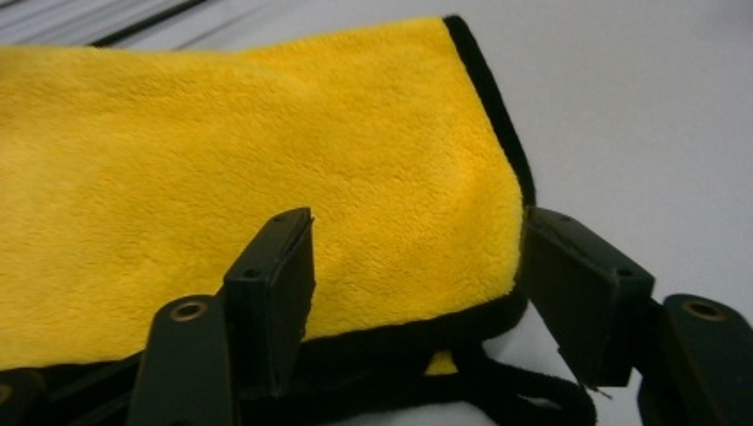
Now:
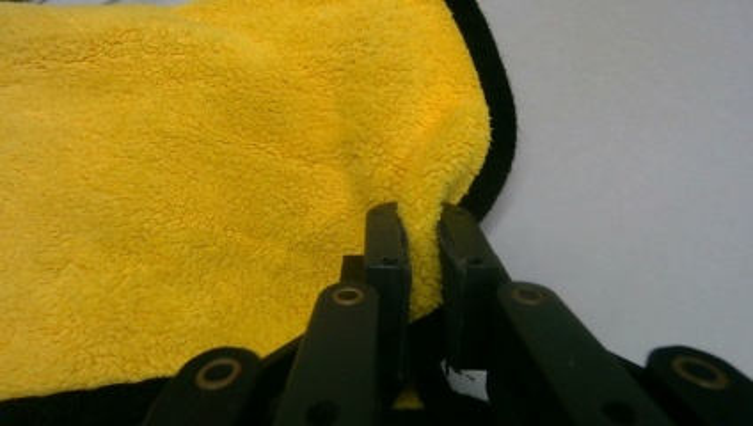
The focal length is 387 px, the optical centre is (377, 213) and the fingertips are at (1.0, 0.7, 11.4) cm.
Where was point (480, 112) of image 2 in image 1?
[497, 151]
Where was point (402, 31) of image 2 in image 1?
[427, 84]
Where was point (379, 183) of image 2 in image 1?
[417, 200]
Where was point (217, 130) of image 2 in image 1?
[272, 152]
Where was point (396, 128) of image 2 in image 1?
[429, 161]
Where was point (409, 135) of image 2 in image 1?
[439, 164]
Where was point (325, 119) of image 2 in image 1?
[362, 144]
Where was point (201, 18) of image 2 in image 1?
[257, 62]
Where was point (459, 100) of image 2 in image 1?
[477, 139]
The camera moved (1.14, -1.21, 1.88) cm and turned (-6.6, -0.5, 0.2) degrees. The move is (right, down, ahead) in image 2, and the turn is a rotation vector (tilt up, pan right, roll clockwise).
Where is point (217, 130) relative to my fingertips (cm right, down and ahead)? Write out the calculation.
Same point in image 1: (272, 152)
Lens distortion: small
Without the rotation = (272, 152) rotated by (6.6, 0.5, -0.2) degrees = (273, 106)
Shift in x = 273 - 217 = 56 px
Pixels from centre = 273 - 377 = -104 px
Depth = (focal length * move right - pixels from centre * move ahead) / shift = (387 * 1.14 - (-104) * 1.88) / 56 = (441.18 - (-195.52)) / 56 = 636.7 / 56 = 11.4 cm
Right of the camera = (x - centre x) * depth / focal length = (217 - 377) * 11.4 / 387 = -4.7 cm
Down from the camera = (y - centre y) * depth / focal length = (130 - 213) * 11.4 / 387 = -2.4 cm
From the fingertips = (right, down, depth) - fingertips = (-4.7, -2.4, 11.4) - (1.0, 0.7, 11.4) = (-5.7, -3.1, 0.0) cm
Would closing now pinch that exact spot? no
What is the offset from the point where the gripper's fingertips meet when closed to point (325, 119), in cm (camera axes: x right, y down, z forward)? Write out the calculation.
Same point in image 1: (362, 144)
Lens distortion: small
Without the rotation = (362, 144) rotated by (6.6, 0.5, -0.2) degrees = (365, 97)
Shift in x = 365 - 325 = 40 px
Pixels from centre = 365 - 377 = -12 px
Depth = (focal length * move right - pixels from centre * move ahead) / shift = (387 * 1.14 - (-12) * 1.88) / 40 = (441.18 - (-22.56)) / 40 = 463.74 / 40 = 11.6 cm
Right of the camera = (x - centre x) * depth / focal length = (325 - 377) * 11.6 / 387 = -1.6 cm
Down from the camera = (y - centre y) * depth / focal length = (119 - 213) * 11.6 / 387 = -2.8 cm
From the fingertips = (right, down, depth) - fingertips = (-1.6, -2.8, 11.6) - (1.0, 0.7, 11.4) = (-2.6, -3.5, 0.2) cm
Would closing now pinch that exact spot? no
